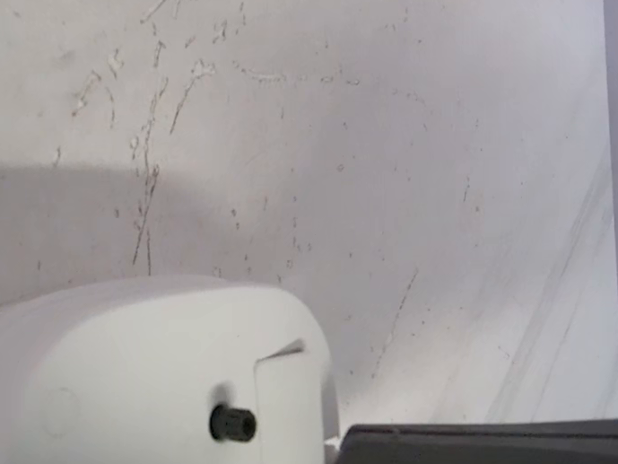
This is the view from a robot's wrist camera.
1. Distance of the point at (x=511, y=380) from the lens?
Approximately 35.3 centimeters
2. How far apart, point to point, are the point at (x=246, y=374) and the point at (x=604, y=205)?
Approximately 46.9 centimeters
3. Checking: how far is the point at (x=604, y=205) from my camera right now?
Approximately 53.0 centimeters
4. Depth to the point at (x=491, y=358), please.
Approximately 33.1 centimeters
